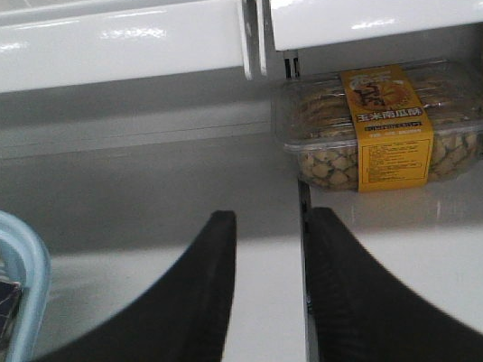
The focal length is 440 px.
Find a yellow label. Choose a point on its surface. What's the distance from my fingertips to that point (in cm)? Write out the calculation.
Where the fingertips would meet: pixel (271, 243), depth ≈ 12.0 cm
Yellow label: pixel (386, 122), depth ≈ 45.5 cm
Forward = object depth - fingertip depth = 45.5 - 12.0 = 33.5 cm
Right of the fingertips ≈ 11.8 cm
Down from the fingertips ≈ -4.1 cm
Distance = sqrt(forward^2 + right^2 + down^2) = sqrt(33.5^2 + 11.8^2 + (-4.1)^2) = 35.8 cm
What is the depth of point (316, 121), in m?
0.487
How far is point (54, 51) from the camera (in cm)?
19.8
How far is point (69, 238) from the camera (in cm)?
52.1
